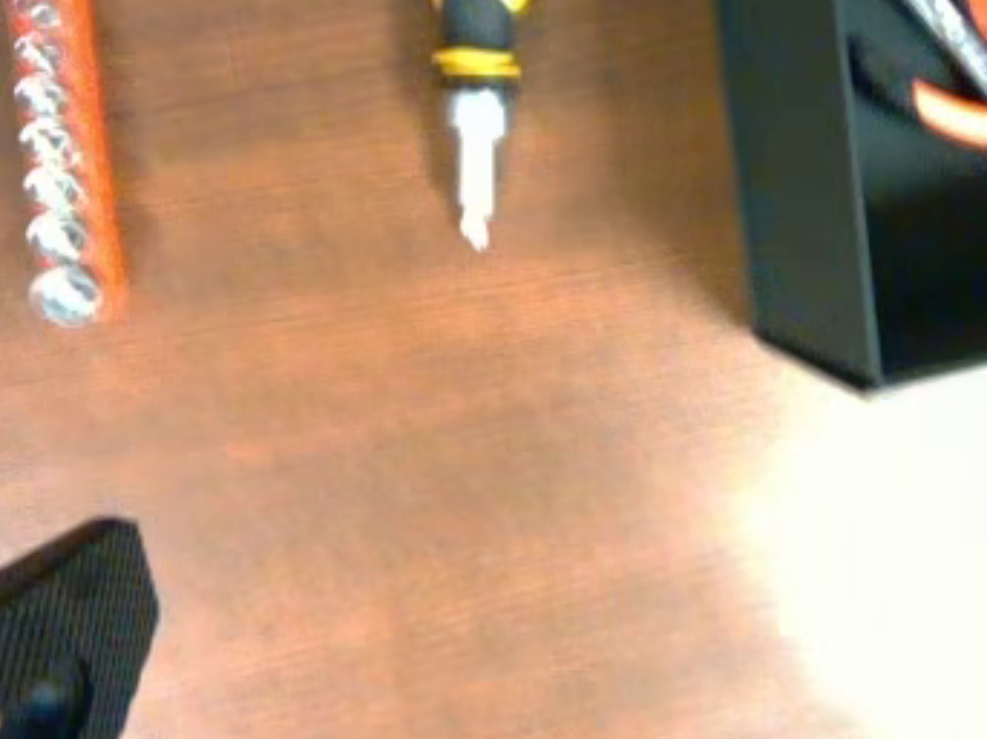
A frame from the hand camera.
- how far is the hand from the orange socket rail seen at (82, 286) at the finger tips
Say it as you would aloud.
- two hundred twenty-nine millimetres
